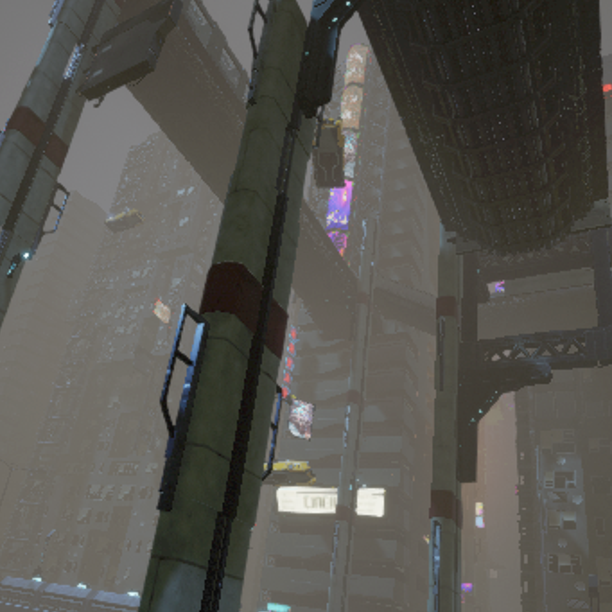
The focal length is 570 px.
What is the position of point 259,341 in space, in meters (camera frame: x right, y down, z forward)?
(-0.94, 0.73, 10.98)

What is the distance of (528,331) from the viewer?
4809 cm

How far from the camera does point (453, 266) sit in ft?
92.3

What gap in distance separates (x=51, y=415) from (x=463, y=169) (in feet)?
223

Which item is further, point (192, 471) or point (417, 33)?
point (417, 33)

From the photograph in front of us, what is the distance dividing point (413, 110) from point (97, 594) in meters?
41.8

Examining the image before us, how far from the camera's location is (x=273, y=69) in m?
13.8

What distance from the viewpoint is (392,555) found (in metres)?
45.3

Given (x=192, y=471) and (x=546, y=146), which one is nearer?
(x=192, y=471)

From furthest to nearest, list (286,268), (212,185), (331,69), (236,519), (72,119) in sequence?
(212,185)
(72,119)
(331,69)
(286,268)
(236,519)

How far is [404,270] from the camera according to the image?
197 feet

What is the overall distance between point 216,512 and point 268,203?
6443mm

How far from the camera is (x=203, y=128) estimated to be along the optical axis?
123ft

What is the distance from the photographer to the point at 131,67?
20.7 m

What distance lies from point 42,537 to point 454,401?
5919 centimetres

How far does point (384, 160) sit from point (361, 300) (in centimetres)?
2341

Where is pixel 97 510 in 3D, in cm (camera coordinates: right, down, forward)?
(-2501, 2451, 6399)

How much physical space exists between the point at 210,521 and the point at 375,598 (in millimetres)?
42110

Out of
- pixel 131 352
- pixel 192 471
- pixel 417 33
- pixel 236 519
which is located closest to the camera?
pixel 192 471

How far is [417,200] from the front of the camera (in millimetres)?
67349

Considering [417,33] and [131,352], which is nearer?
[417,33]

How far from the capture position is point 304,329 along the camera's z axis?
206 ft

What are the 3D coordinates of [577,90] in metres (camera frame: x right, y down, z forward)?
(8.12, -6.40, 19.61)
